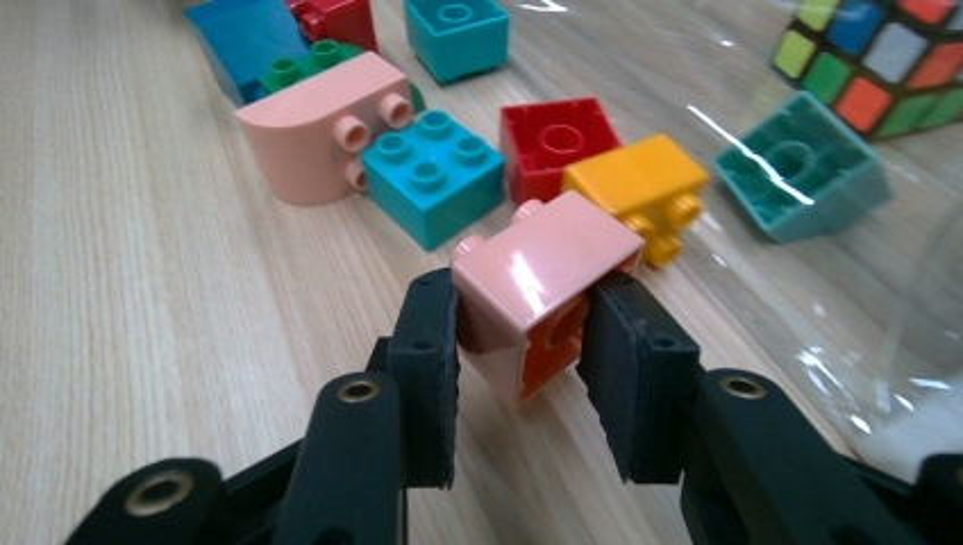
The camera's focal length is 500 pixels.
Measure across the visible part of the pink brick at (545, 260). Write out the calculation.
True span: about 3.9 cm
Edge pixels: (475, 366), (587, 198)
Apparent span = sqrt((587 - 475)^2 + (366 - 198)^2) = 202 px
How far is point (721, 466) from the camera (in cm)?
6.1
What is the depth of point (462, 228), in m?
0.15
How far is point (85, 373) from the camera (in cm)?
12.7
